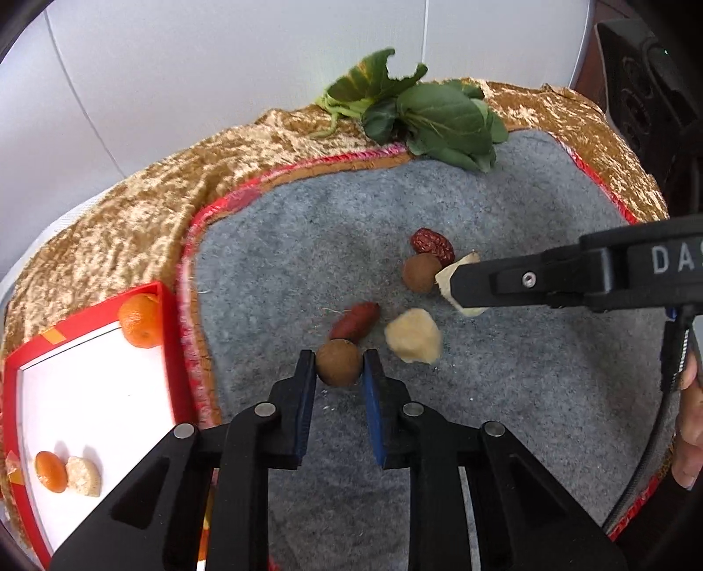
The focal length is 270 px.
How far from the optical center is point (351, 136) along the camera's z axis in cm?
23.1

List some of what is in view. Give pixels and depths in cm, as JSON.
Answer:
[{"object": "gold cloth", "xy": [145, 215], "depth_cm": 18.9}, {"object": "red-rimmed white tray", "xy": [172, 334], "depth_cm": 12.7}, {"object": "red date", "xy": [355, 322], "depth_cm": 13.6}, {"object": "grey felt mat", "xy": [505, 211], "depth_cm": 16.9}, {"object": "pale slice", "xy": [414, 336], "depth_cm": 13.4}]

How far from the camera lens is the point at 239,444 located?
0.201 feet

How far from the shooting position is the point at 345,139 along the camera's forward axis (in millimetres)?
227

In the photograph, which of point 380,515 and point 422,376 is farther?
point 422,376

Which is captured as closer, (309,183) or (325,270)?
(325,270)

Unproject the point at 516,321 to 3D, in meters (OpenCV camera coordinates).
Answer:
(0.110, 0.021, 0.139)

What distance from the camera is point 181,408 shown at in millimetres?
107

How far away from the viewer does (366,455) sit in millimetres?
113

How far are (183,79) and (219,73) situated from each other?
0.039 metres

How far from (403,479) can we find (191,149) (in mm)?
337

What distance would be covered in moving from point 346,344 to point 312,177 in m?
0.122

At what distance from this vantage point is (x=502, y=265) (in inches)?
3.40

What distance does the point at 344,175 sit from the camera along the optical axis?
183mm

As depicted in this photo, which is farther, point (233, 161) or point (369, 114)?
point (233, 161)

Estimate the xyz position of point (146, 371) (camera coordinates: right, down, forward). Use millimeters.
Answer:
(-121, 53, 134)

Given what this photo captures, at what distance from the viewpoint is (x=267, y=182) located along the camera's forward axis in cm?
17.8

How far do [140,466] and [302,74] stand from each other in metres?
0.334
